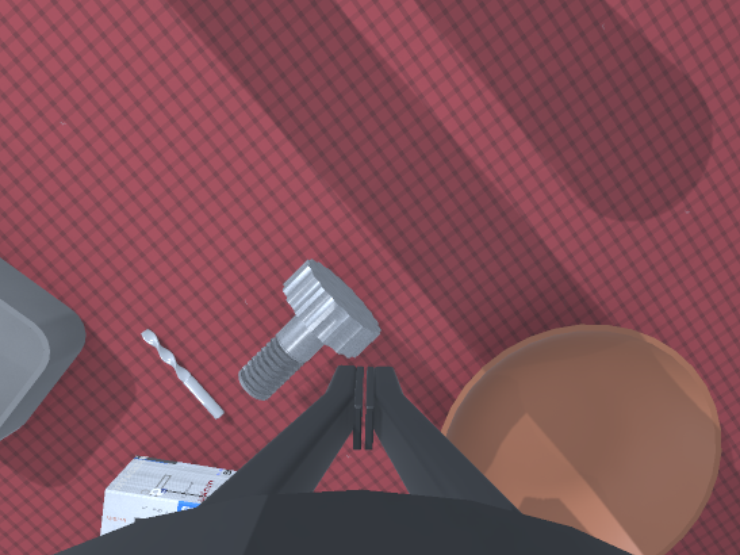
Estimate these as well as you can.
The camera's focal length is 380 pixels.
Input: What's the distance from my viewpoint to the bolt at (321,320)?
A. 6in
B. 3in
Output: A.
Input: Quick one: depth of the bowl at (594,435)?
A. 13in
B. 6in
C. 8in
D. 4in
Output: C.
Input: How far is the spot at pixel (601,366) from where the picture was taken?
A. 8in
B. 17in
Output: A.
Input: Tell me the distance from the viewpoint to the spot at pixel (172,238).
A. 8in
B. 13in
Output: A.
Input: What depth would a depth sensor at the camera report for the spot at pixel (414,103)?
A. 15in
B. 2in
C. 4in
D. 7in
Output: D.
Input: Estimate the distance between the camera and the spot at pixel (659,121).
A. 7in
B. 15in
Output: A.
